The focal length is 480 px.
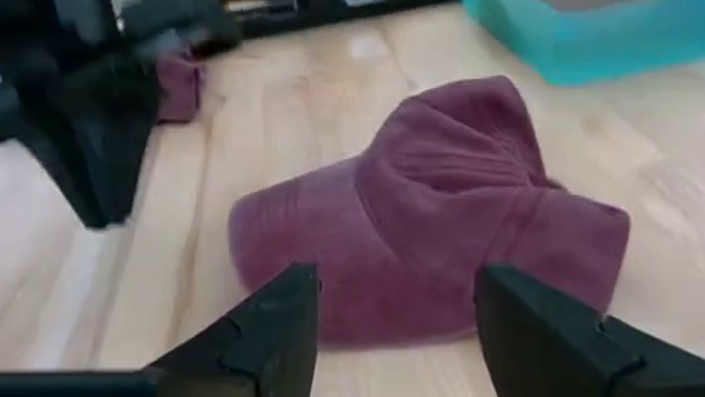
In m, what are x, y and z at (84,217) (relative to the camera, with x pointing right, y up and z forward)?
(-0.130, -0.009, 0.235)

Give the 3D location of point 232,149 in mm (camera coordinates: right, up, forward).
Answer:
(-102, 42, 418)

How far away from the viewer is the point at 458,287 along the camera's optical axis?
236 mm

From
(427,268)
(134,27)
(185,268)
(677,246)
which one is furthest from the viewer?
(185,268)

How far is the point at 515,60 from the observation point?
47.6 cm

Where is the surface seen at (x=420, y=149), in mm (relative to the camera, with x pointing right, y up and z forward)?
(36, 26, 262)

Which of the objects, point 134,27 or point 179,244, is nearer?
point 134,27

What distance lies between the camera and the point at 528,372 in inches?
3.21

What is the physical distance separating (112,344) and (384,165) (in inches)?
7.14

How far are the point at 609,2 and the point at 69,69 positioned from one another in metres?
0.438

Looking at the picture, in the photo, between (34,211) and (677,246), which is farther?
(34,211)

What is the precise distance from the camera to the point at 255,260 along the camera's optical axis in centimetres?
25.4

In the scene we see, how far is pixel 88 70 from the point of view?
0.216m

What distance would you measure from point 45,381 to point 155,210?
35.0cm

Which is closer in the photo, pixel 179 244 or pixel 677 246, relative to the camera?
pixel 677 246

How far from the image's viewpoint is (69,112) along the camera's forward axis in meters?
0.220

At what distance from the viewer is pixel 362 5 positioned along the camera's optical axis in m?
0.610

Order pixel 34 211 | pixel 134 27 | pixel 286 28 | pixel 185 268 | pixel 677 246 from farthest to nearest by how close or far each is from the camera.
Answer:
pixel 286 28 > pixel 34 211 > pixel 185 268 > pixel 677 246 > pixel 134 27

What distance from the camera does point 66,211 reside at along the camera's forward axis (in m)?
0.380

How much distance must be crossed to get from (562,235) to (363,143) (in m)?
0.199

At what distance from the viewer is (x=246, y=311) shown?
0.078 meters

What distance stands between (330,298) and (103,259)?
0.180 meters

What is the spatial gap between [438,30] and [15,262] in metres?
0.467
